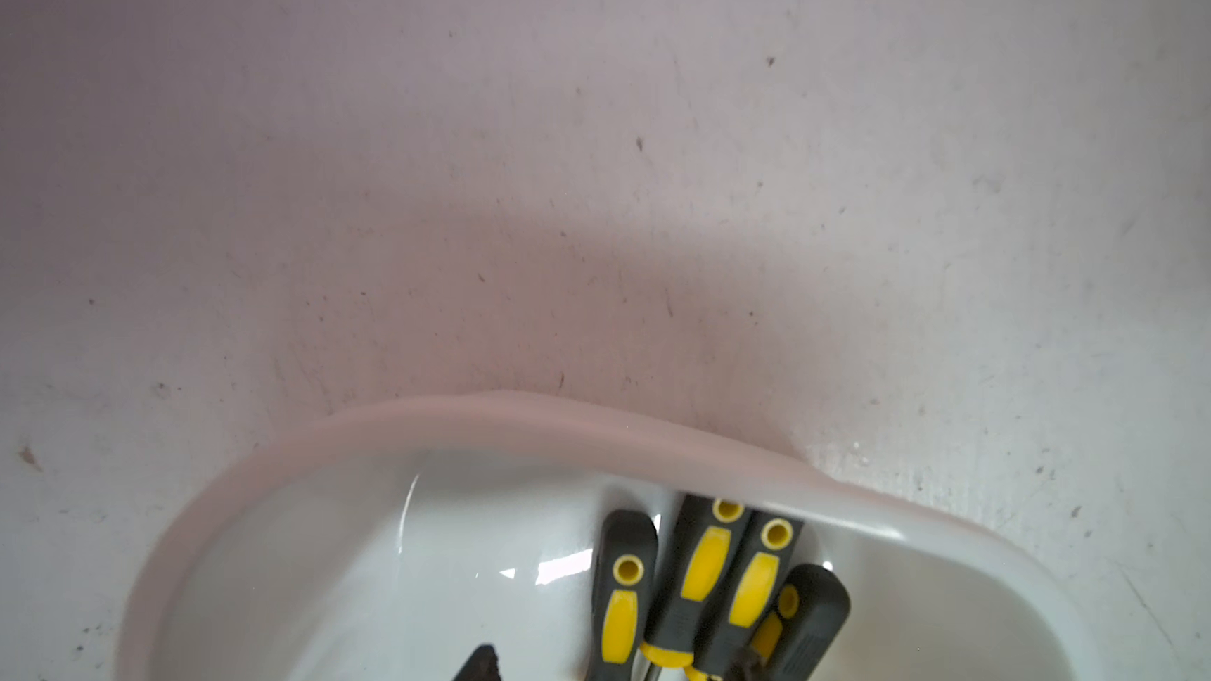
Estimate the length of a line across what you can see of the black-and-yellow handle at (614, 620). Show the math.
Physical span ≈ 1.4 cm
Edges: (592, 618), (643, 624)
Apparent span = √((643 - 592)² + (624 - 618)²) = 51 px
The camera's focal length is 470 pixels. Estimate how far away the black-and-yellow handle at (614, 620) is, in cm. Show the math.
Depth = focal length · physical span / apparent span = 470 · 1.4 / 51 = 12.9 cm
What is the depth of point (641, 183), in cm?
11.8
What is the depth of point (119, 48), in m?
0.105
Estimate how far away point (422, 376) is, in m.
0.125
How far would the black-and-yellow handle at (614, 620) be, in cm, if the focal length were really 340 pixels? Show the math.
Depth = focal length · physical span / apparent span = 340 · 1.4 / 51 = 9.3 cm
